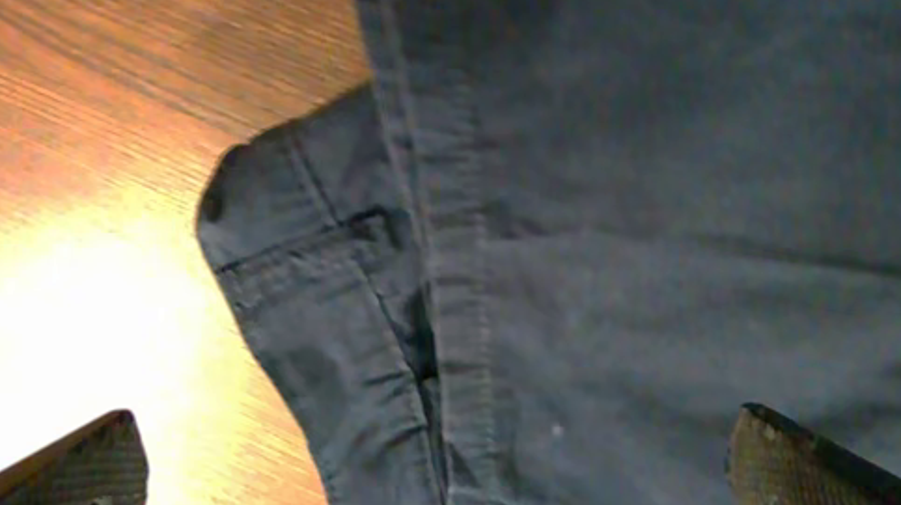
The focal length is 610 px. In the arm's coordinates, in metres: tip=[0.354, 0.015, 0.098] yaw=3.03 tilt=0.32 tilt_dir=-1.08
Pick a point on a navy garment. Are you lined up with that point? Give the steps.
Navy garment: at (687, 168)
Spot straight below the gripper: (500, 267)
Offset right in the picture ≈ 0.055 m
Offset up in the picture ≈ 0.034 m
Picture right, in the arm's axes = (cos(yaw), sin(yaw)) = (cos(3.03), sin(3.03)) = (-0.994, 0.111)
Picture up, in the arm's axes = (-sin(yaw), cos(yaw)) = (-0.111, -0.994)
Move = offset right · picture right + offset up · picture up = 0.055 · (-0.994, 0.111) + 0.034 · (-0.111, -0.994) = (-0.058, -0.028) m
New position = tip + move = (0.354, 0.015) + (-0.058, -0.028) = (0.296, -0.013) m
Distance to move = √((-0.058)² + (-0.028)²) = 0.064 m
Lined up (within 0.02 m)? 0.064 ≥ 0.02, so no
